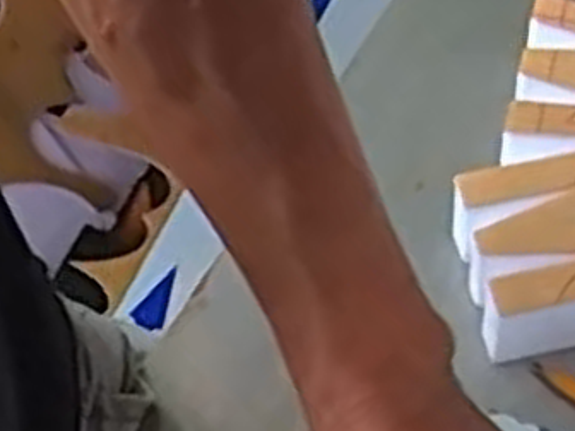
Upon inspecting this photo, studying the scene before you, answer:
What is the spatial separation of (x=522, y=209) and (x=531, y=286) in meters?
0.038

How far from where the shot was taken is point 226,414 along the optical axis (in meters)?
0.642

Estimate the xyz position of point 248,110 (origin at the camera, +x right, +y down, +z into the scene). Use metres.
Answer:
(-0.011, -0.032, 0.391)

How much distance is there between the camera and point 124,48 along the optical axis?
39.7 centimetres

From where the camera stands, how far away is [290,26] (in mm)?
396

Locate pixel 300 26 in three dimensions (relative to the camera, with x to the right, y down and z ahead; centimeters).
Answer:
(0.5, -6.0, 39.9)

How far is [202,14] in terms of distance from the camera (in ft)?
1.274

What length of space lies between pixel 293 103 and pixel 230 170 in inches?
1.14

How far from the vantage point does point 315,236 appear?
1.281ft

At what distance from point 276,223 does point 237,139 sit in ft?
0.094

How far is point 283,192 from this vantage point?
0.391 m

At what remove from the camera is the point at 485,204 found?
1.648ft

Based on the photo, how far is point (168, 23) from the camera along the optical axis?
0.390 meters

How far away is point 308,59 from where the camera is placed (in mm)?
399

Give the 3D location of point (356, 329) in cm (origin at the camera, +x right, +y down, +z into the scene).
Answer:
(2.2, 3.6, 38.9)

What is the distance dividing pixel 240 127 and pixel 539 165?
0.563ft
